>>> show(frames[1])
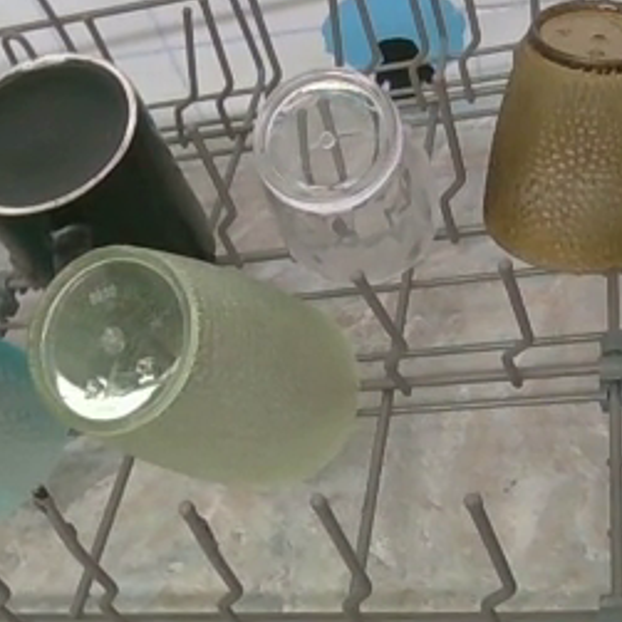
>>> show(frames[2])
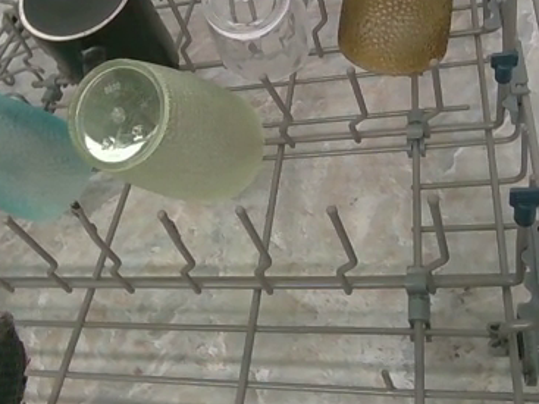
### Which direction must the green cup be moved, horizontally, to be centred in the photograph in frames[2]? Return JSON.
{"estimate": "right"}

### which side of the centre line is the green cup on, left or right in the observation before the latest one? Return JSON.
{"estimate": "left"}

